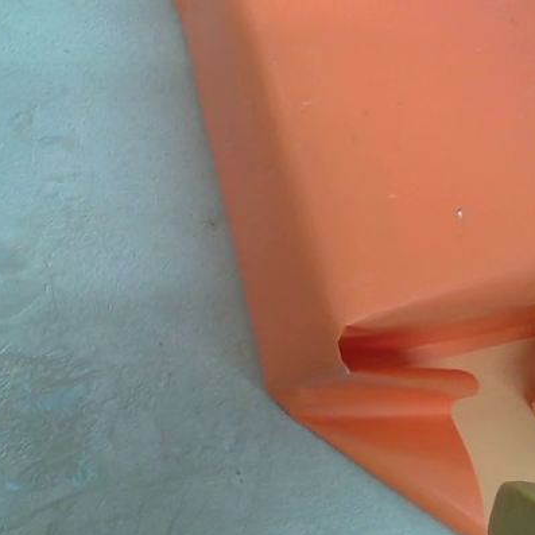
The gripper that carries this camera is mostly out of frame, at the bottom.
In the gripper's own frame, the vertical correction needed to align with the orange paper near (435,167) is 2.0 in up.
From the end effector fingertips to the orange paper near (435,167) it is 3.6 in.
